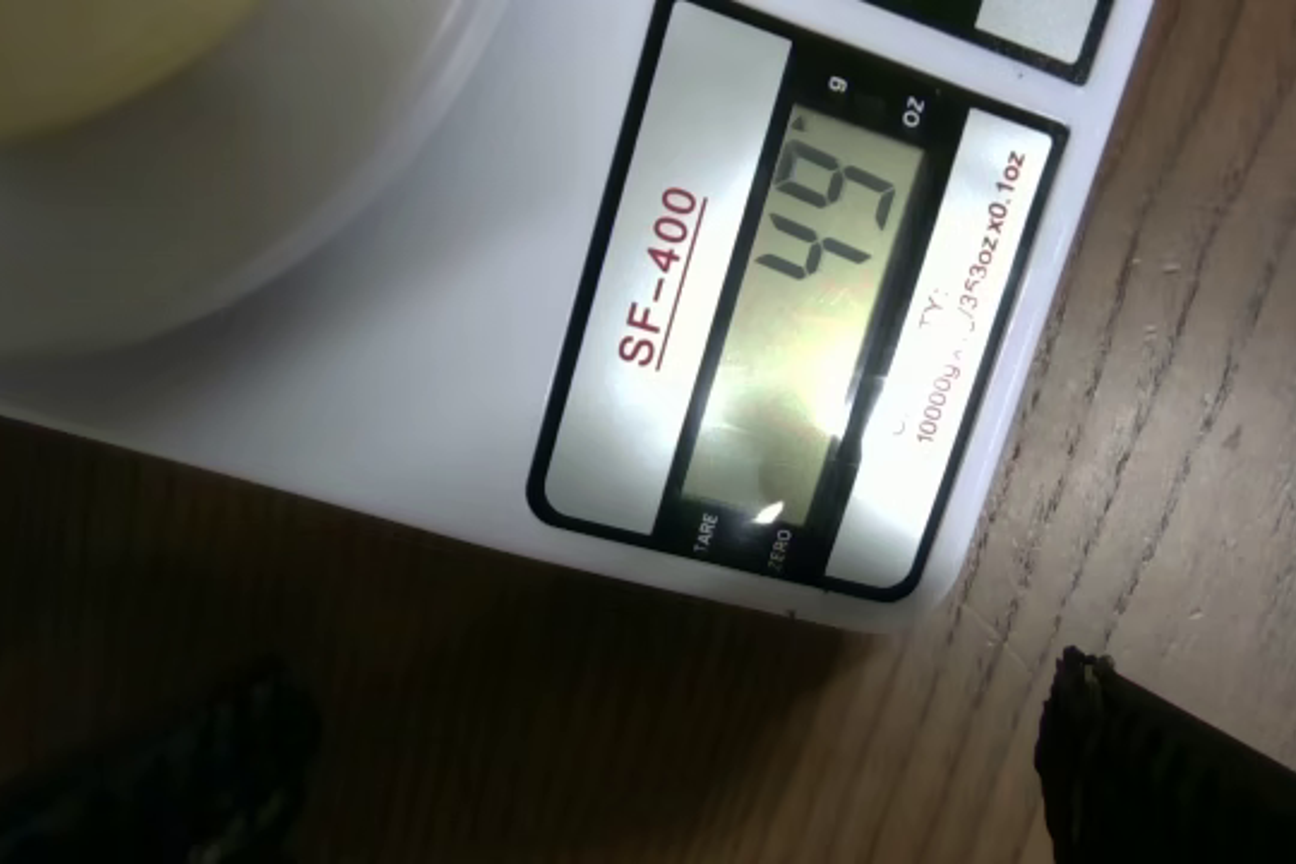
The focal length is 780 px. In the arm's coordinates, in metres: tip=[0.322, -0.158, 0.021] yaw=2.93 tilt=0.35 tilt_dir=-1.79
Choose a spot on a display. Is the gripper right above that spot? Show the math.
Display: at (843, 178)
Going straight down, the gripper lands at: (678, 622)
Gap right in the picture ~ 0.021 m
Gap up in the picture ~ 0.066 m
Picture right, in the arm's axes = (cos(yaw), sin(yaw)) = (cos(2.93), sin(2.93)) = (-0.978, 0.210)
Picture up, in the arm's axes = (-sin(yaw), cos(yaw)) = (-0.210, -0.978)
Move = gap right * picture right + gap up * picture up = 0.021 * (-0.978, 0.210) + 0.066 * (-0.210, -0.978) = (-0.034, -0.060) m
Goal = tip + move = (0.322, -0.158) + (-0.034, -0.060) = (0.288, -0.218) m
Length of the move = sqrt((-0.034)**2 + (-0.060)**2) = 0.069 m
Lined up (within 0.02 m)? 0.069 >= 0.02, so no
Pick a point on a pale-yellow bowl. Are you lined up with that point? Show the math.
Pale-yellow bowl: at (27, 63)
Going straight down, the gripper lands at: (678, 622)
Gap right in the picture ~ -0.062 m
Gap up in the picture ~ 0.070 m
Picture right, in the arm's axes = (cos(yaw), sin(yaw)) = (cos(2.93), sin(2.93)) = (-0.978, 0.210)
Picture up, in the arm's axes = (-sin(yaw), cos(yaw)) = (-0.210, -0.978)
Move = gap right * picture right + gap up * picture up = -0.062 * (-0.978, 0.210) + 0.070 * (-0.210, -0.978) = (0.046, -0.081) m
Goal = tip + move = (0.322, -0.158) + (0.046, -0.081) = (0.368, -0.239) m
Length of the move = sqrt(0.046**2 + (-0.081)**2) = 0.093 m
Lined up (within 0.02 m)? 0.093 >= 0.02, so no
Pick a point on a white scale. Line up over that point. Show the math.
White scale: at (642, 361)
Going straight down, the gripper lands at: (678, 622)
Gap right in the picture ~ -0.005 m
Gap up in the picture ~ 0.042 m
Picture right, in the arm's axes = (cos(yaw), sin(yaw)) = (cos(2.93), sin(2.93)) = (-0.978, 0.210)
Picture up, in the arm's axes = (-sin(yaw), cos(yaw)) = (-0.210, -0.978)
Move = gap right * picture right + gap up * picture up = -0.005 * (-0.978, 0.210) + 0.042 * (-0.210, -0.978) = (-0.004, -0.042) m
Goal = tip + move = (0.322, -0.158) + (-0.004, -0.042) = (0.318, -0.200) m
Length of the move = sqrt((-0.004)**2 + (-0.042)**2) = 0.042 m
Lined up already (within 0.02 m)? 0.042 >= 0.02, so no
